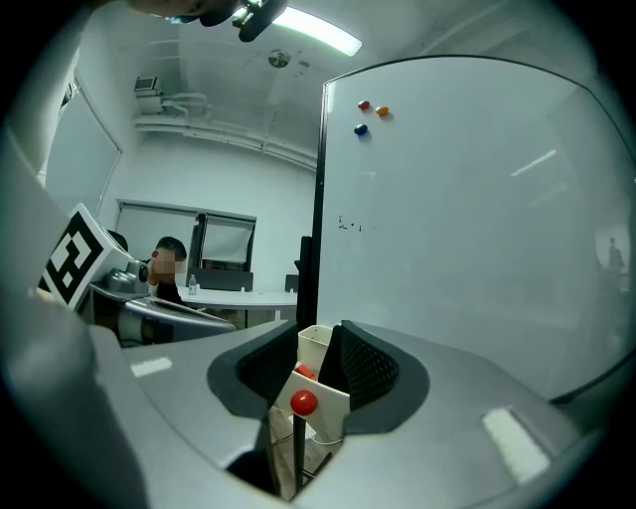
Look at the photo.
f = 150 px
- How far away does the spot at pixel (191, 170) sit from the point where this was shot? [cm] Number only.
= 159.0
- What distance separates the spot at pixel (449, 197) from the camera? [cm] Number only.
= 17.8
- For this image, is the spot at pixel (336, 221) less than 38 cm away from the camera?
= yes
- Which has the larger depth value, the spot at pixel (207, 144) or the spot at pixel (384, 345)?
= spot at pixel (207, 144)
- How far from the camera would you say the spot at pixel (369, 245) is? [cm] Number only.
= 23.5
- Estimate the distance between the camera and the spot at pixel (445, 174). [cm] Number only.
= 18.3
